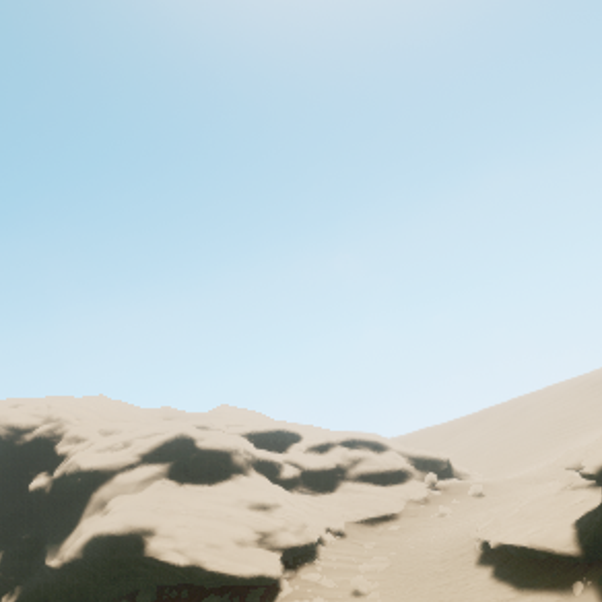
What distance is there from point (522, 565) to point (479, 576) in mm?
2352

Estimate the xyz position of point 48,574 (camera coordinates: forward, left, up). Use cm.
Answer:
(4207, 1711, -1853)

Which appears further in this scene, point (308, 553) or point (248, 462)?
point (248, 462)

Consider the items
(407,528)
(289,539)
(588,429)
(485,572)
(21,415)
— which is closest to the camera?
(485,572)

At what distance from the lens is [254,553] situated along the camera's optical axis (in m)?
38.3

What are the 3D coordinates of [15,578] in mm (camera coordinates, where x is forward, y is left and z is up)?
(43514, 20094, -19556)

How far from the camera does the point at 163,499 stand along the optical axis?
43270 mm

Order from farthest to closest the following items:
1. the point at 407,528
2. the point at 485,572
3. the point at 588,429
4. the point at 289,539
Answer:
the point at 588,429 → the point at 407,528 → the point at 289,539 → the point at 485,572

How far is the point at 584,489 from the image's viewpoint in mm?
34996

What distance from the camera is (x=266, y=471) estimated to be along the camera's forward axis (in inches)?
1982

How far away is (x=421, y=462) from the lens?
57432 millimetres

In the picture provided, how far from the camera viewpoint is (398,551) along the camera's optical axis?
42529mm

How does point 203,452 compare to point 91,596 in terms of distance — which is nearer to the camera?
point 91,596

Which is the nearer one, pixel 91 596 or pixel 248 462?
pixel 91 596

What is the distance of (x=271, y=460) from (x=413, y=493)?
37.8 ft

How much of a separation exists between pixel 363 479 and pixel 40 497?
2588 centimetres

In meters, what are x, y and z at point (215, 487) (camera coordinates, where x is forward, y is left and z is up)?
(45.52, 6.21, -13.33)

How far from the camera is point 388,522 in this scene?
48034 millimetres

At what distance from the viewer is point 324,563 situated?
4038 centimetres

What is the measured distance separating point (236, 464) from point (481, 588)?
20.7 m

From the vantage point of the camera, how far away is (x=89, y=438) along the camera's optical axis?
175 feet

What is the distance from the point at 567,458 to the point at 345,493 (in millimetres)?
22353

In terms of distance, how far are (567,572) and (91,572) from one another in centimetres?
2775
